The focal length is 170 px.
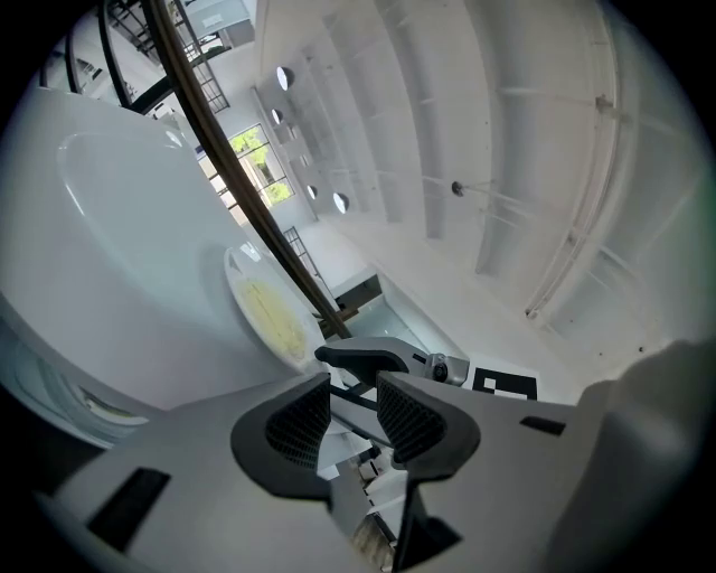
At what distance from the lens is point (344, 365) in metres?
0.175

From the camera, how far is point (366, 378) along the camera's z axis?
0.182m

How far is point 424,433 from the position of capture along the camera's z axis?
0.060m

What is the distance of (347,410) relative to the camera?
139mm

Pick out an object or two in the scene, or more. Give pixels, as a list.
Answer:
- plate (274, 313)

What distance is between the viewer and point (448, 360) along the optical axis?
0.135 metres

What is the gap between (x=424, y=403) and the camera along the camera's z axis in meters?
0.063

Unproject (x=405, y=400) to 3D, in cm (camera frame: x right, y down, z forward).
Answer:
(2.4, 5.5, 7.4)

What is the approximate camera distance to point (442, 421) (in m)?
0.054

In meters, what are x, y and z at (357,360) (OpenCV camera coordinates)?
(0.000, 0.076, 0.174)

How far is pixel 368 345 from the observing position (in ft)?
0.573
